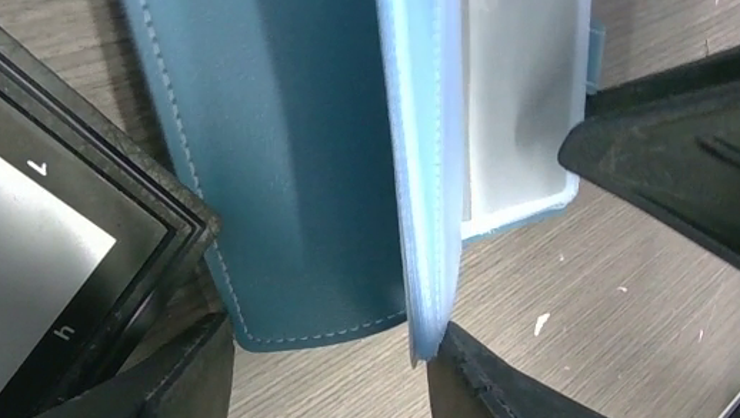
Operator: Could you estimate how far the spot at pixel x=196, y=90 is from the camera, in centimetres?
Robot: About 11.8 cm.
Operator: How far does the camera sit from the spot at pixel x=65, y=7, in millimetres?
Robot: The camera is 113 mm from the spot at pixel x=65, y=7.
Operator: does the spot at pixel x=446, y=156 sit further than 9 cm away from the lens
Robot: Yes.
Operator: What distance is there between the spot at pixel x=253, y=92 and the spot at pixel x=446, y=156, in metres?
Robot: About 0.039 m.
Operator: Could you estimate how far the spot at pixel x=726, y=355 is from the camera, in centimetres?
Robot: Approximately 42.0 cm.
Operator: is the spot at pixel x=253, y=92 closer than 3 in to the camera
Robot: No.
